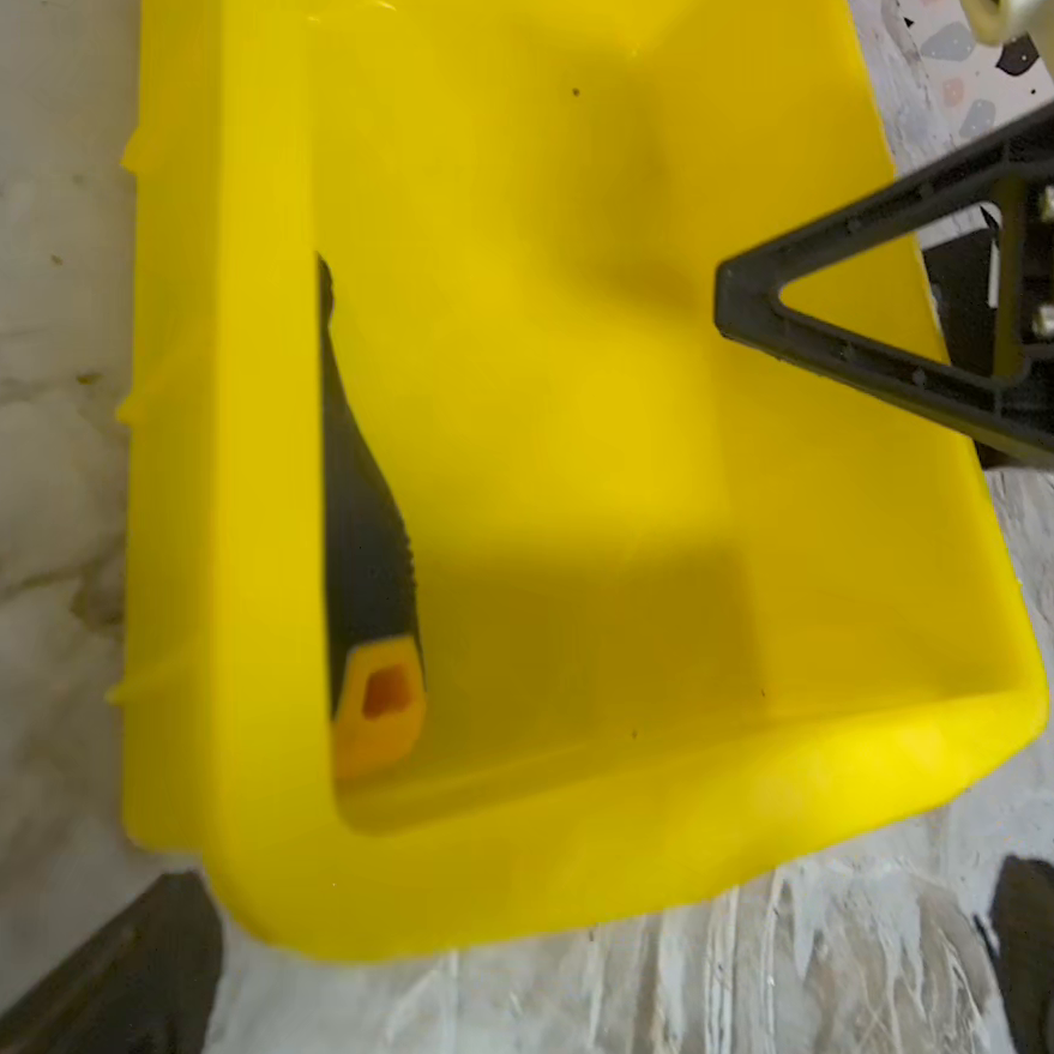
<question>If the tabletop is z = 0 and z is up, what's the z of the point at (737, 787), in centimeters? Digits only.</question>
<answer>5.7</answer>
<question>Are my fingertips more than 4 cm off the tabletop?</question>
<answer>Yep.</answer>
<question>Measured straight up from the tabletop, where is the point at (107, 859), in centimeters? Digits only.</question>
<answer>0.0</answer>
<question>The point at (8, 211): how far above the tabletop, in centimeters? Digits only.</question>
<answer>0.0</answer>
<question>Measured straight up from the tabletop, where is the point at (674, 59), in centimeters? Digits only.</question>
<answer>2.2</answer>
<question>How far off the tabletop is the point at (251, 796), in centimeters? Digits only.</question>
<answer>5.3</answer>
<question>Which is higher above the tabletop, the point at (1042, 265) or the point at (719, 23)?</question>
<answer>point at (1042, 265)</answer>
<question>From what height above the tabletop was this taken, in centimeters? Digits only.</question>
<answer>14.7</answer>
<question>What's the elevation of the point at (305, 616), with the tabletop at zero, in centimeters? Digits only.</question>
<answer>5.3</answer>
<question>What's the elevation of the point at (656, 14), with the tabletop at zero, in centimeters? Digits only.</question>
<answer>2.3</answer>
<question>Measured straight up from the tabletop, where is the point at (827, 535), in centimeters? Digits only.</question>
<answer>3.5</answer>
